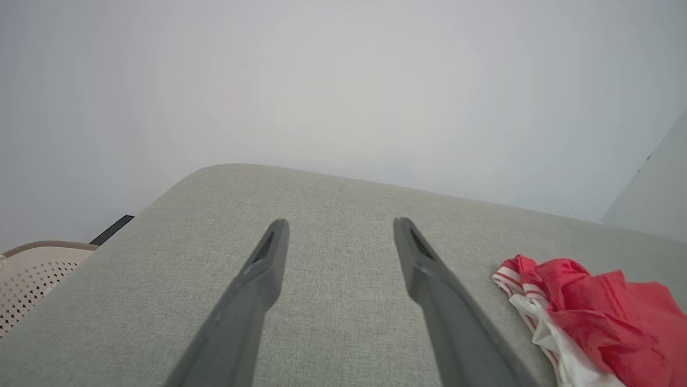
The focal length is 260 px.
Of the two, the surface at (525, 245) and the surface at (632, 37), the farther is the surface at (632, 37).
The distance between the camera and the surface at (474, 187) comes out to 691 mm.
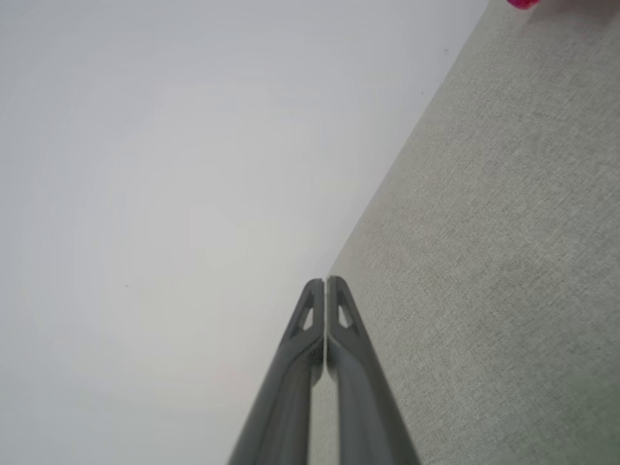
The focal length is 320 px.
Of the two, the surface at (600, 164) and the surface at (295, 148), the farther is the surface at (295, 148).
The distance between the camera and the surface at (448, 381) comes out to 190 mm.
